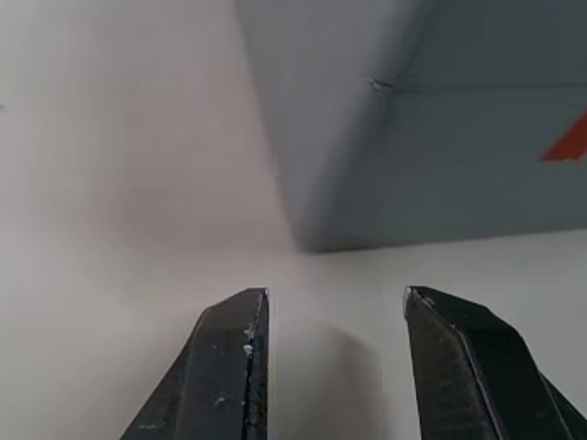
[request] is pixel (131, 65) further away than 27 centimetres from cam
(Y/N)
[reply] N.
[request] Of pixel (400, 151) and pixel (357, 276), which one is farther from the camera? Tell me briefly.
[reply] Pixel (357, 276) is more distant.
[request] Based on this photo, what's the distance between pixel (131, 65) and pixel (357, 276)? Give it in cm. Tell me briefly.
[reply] About 6.2 centimetres.
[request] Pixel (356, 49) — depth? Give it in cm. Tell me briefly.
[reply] It's 8.5 centimetres away.
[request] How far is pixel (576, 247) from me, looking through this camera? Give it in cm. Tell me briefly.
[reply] That's 13.0 centimetres.
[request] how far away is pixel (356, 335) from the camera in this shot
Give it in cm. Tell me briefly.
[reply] It's roughly 10.9 centimetres from the lens.
